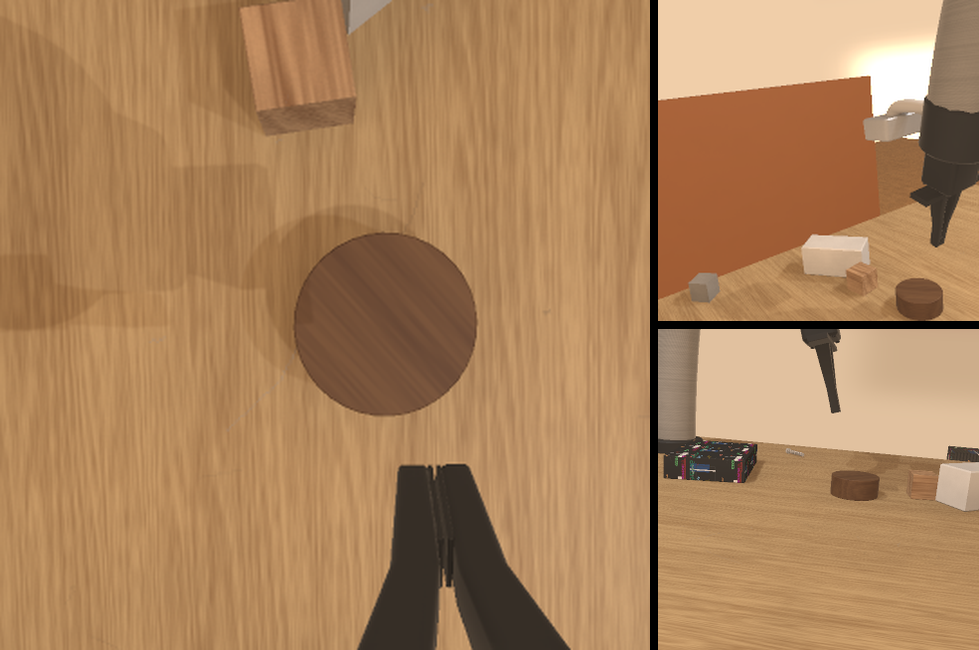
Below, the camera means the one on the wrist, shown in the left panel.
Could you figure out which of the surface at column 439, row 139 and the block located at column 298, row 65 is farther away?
the surface at column 439, row 139
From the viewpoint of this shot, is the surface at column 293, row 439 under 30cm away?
yep
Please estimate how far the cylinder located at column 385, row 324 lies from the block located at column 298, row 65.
approximately 0.078m
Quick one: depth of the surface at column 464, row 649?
approximately 0.215m
